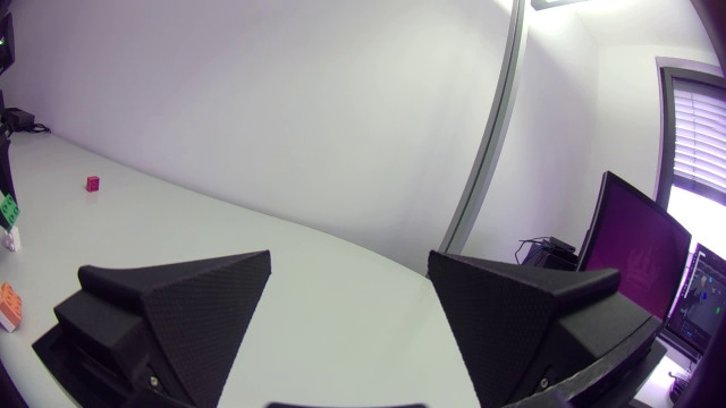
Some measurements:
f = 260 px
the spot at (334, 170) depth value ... 801 mm.
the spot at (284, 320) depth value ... 334 mm.
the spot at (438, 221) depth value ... 953 mm.
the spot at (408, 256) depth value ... 955 mm.
